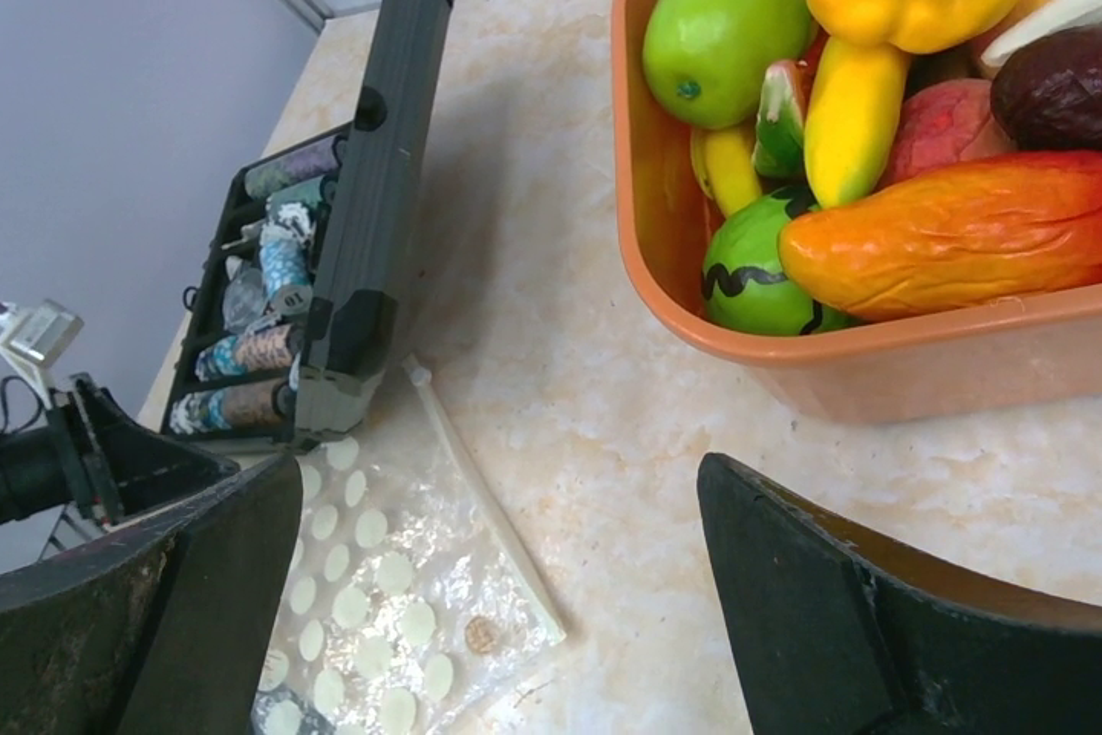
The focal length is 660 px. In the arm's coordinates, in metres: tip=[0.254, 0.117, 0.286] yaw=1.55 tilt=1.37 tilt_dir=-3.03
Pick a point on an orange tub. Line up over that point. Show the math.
Orange tub: pixel (1073, 343)
Where the gripper would land: (772, 602)
Gap right in the image ≈ 0.139 m
Gap up in the image ≈ 0.061 m
Image right, in the arm's axes = (cos(yaw), sin(yaw)) = (cos(1.55), sin(1.55)) = (0.021, 1.000)
Image up, in the arm's axes = (-sin(yaw), cos(yaw)) = (-1.000, 0.021)
Move = gap right × image right + gap up × image up = 0.139 × (0.021, 1.000) + 0.061 × (-1.000, 0.021) = (-0.058, 0.140) m
Goal = tip + move = (0.254, 0.117) + (-0.058, 0.140) = (0.196, 0.257) m
Distance to move = √((-0.058)² + 0.140²) = 0.152 m
Lined up before moving (within 0.02 m)? 0.152 ≥ 0.02, so no
